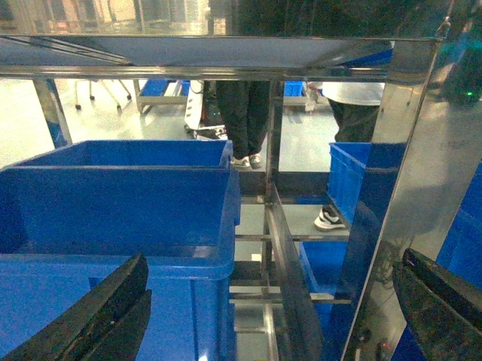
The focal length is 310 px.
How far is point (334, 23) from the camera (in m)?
0.123
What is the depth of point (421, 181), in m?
0.152
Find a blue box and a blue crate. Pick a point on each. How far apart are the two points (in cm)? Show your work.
Blue box: at (349, 156), depth ≈ 78.1 cm
Blue crate: at (193, 153), depth ≈ 92.9 cm
Difference across the image ≈ 42.7 cm
Depth difference = 92.9 - 78.1 = 14.8 cm
Total distance = sqrt(difference across the image^2 + depth difference^2) = sqrt(42.7^2 + 14.8^2) = 45.2 cm
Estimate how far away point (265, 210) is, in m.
0.884
